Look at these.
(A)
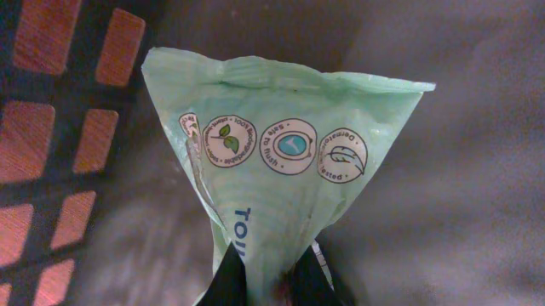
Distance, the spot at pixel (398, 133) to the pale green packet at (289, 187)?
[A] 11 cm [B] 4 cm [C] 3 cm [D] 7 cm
B

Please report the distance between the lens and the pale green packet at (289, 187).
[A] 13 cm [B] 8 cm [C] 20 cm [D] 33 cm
B

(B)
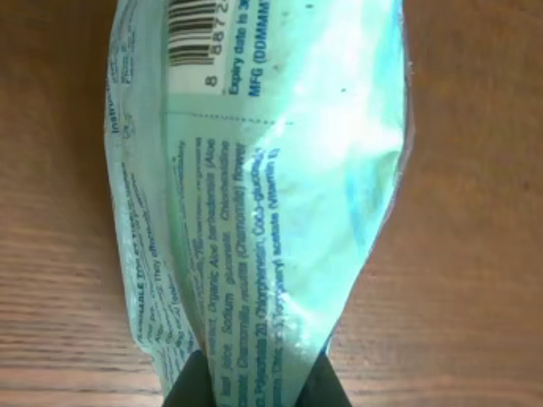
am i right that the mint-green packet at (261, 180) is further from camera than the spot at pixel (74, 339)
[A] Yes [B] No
B

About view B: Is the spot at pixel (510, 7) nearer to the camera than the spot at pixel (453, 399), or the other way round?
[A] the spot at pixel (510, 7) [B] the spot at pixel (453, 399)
A

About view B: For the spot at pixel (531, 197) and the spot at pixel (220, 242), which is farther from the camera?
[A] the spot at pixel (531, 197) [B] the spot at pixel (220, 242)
A

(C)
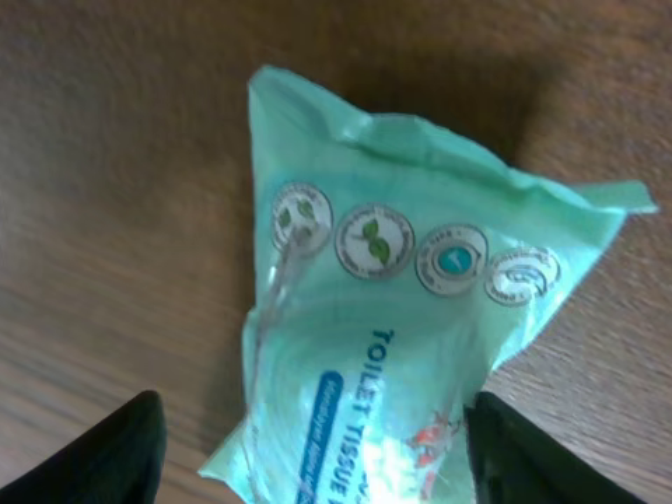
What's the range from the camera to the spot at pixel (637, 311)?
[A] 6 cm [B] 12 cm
B

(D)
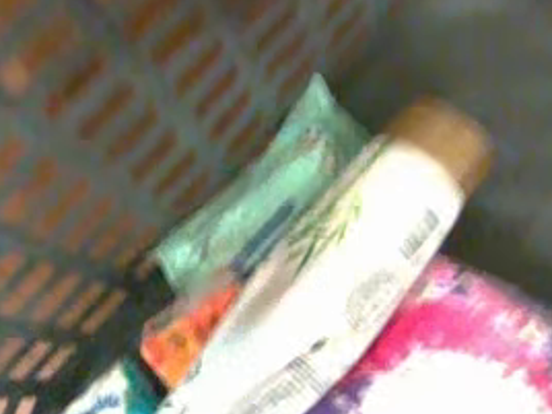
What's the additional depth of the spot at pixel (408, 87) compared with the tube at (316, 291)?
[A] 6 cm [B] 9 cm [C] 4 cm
B

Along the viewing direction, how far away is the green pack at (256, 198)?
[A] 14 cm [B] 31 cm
B

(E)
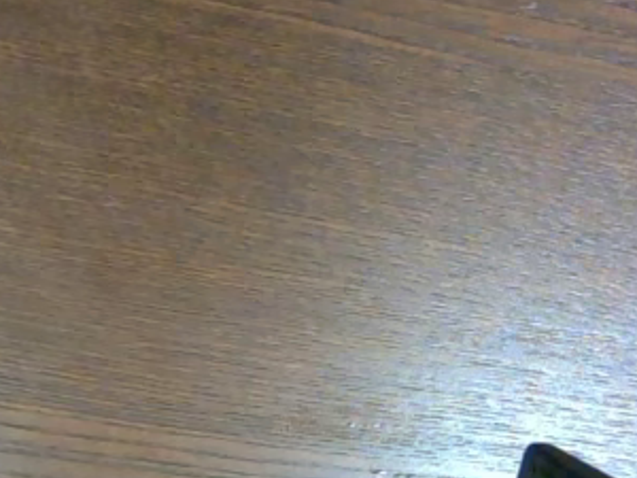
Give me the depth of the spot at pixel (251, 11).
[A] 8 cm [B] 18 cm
B

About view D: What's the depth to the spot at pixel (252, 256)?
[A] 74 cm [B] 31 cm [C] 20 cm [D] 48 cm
B

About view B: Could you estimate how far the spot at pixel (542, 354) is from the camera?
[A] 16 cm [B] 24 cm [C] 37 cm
B

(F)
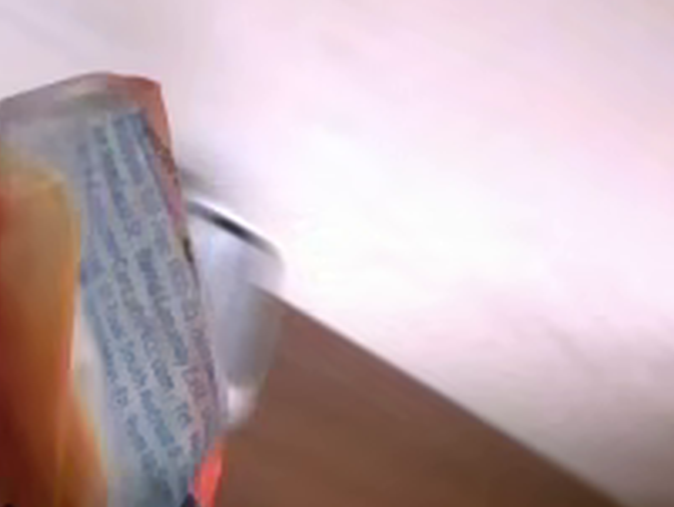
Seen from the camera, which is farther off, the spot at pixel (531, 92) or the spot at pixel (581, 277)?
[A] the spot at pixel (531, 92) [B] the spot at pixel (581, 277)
B

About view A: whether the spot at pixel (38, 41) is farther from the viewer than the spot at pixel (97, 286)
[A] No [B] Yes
A

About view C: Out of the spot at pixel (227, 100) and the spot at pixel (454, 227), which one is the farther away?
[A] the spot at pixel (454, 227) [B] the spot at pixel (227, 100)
B

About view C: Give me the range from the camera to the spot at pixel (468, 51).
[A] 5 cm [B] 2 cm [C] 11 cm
C

